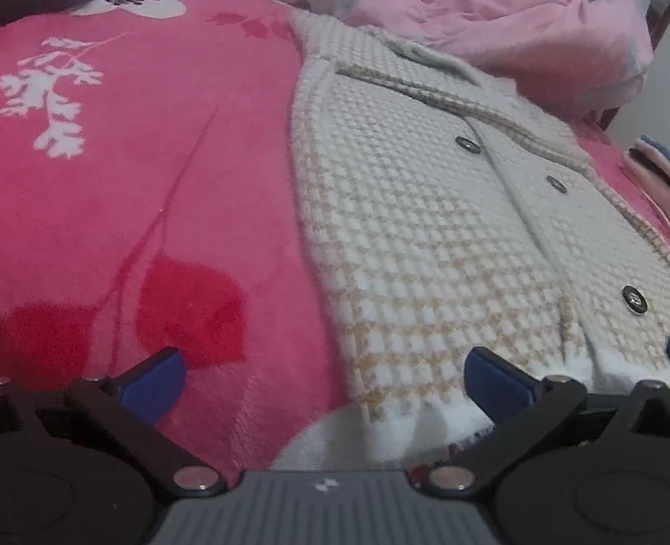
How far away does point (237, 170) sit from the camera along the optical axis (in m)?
0.231

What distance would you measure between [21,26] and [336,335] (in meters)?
0.366

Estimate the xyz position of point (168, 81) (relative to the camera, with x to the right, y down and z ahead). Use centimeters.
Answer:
(-12.1, -13.8, 27.6)

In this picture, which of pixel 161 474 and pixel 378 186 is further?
pixel 378 186

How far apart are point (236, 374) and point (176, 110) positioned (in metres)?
0.182

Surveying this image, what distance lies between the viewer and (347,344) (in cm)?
16.9

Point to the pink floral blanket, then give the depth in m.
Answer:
(88, 200), 0.171 m

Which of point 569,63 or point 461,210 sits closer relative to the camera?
point 461,210

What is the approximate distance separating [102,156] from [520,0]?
0.761 m

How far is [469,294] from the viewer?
211mm

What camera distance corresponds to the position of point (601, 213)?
0.415 meters

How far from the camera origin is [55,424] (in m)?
0.079

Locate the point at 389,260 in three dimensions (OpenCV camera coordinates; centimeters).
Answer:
(2.6, -0.6, 20.5)

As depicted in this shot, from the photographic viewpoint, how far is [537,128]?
518mm

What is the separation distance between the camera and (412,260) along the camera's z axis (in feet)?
0.696

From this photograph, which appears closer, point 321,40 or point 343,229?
point 343,229

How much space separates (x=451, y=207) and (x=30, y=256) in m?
0.237

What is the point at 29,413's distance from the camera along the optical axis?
0.237ft
